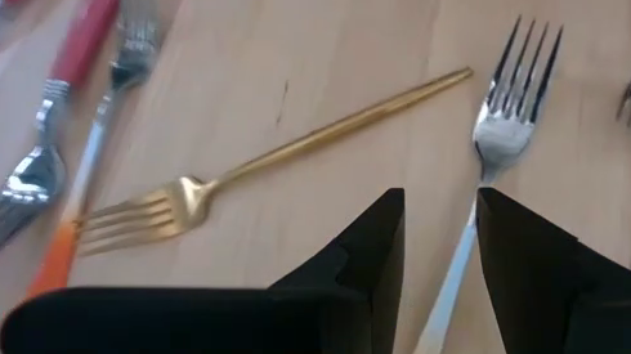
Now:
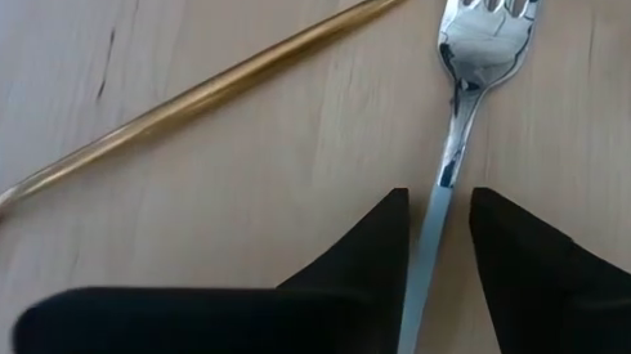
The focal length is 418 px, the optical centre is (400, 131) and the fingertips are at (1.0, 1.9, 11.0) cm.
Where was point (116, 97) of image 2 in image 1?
[287, 124]
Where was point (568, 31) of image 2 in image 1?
[566, 104]
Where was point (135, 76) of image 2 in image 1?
[299, 112]
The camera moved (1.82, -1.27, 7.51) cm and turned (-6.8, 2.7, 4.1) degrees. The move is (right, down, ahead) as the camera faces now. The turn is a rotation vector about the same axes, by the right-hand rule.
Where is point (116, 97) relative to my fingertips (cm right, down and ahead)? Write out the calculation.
Match in image 1: (287, 124)
Lens distortion: small
Corrected for the turn = (287, 124) rotated by (6.8, -2.7, -4.1) degrees = (263, 83)
Shift in x = 263 − 116 = 147 px
Pixels from centre = 263 − 400 = -137 px
Depth = (focal length × move right − pixels from centre × move ahead) ÷ shift = (418 × 1.82 − (-137) × 7.51) ÷ 147 = (760.76 − (-1028.87)) ÷ 147 = 1789.63 ÷ 147 = 12.2 cm
Right of the camera = (x − centre x) × depth ÷ focal length = (116 − 400) × 12.2 ÷ 418 = -8.3 cm
Down from the camera = (y − centre y) × depth ÷ focal length = (97 − 131) × 12.2 ÷ 418 = -1.0 cm
Offset = (right, down, depth) − fingertips = (-8.3, -1.0, 12.2) − (1.0, 1.9, 11.0) = (-9.3, -2.9, 1.2) cm
If I closed now, would that point be between the fingertips? no
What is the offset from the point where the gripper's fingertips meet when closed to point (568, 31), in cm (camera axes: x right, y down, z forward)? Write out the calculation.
Match in image 1: (566, 104)
Lens distortion: small
Corrected for the turn = (566, 104) rotated by (6.8, -2.7, -4.1) degrees = (542, 43)
Shift in x = 542 − 568 = -26 px
Pixels from centre = 542 − 400 = 142 px
Depth = (focal length × move right − pixels from centre × move ahead) ÷ shift = (418 × 1.82 − 142 × 7.51) ÷ (-26) = (760.76 − 1066.42) ÷ (-26) = -305.66 ÷ (-26) = 11.8 cm
Right of the camera = (x − centre x) × depth ÷ focal length = (568 − 400) × 11.8 ÷ 418 = 4.7 cm
Down from the camera = (y − centre y) × depth ÷ focal length = (31 − 131) × 11.8 ÷ 418 = -2.8 cm
Offset = (right, down, depth) − fingertips = (4.7, -2.8, 11.8) − (1.0, 1.9, 11.0) = (3.7, -4.7, 0.8) cm
If I closed now, would that point be between the fingertips? no
